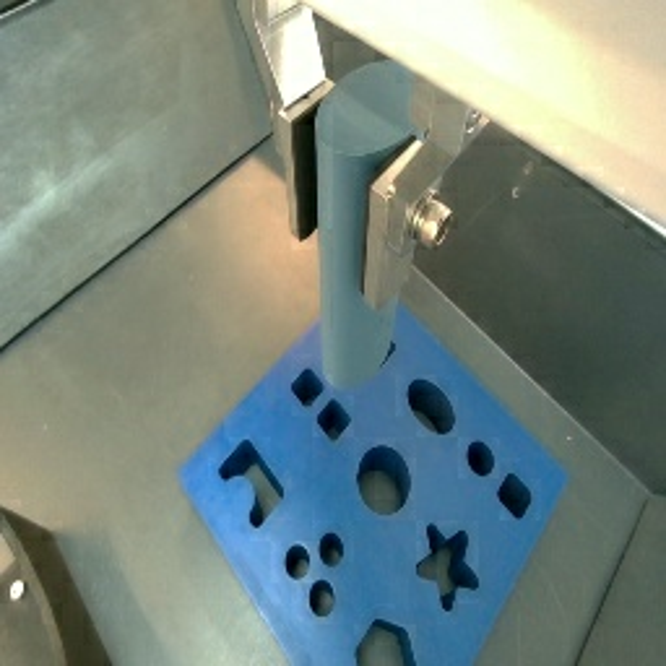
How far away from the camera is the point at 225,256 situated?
489 millimetres

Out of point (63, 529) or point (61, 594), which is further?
point (63, 529)

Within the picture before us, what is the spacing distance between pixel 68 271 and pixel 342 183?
452 mm

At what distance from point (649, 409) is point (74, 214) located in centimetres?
59.2

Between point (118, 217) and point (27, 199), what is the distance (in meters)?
0.089

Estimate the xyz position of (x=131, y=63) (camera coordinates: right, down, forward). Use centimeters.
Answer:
(-21.6, -22.4, 44.7)

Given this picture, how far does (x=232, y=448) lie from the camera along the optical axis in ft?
1.124

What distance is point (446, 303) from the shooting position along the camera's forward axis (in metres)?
0.464

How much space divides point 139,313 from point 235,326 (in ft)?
0.364

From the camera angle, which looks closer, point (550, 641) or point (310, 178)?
point (310, 178)

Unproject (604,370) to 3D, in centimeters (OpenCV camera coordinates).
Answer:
(25.9, 2.6, 37.3)

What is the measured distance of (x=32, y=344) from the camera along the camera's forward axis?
1.438 feet

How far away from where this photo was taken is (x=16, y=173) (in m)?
0.403

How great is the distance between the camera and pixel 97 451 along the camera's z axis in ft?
1.286

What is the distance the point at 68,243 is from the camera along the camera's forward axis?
45.2 cm

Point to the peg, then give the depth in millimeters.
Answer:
[357, 261], 138 millimeters

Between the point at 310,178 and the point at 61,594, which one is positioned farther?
the point at 61,594

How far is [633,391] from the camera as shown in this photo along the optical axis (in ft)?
1.181

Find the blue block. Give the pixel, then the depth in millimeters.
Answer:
(394, 495), 371 millimeters
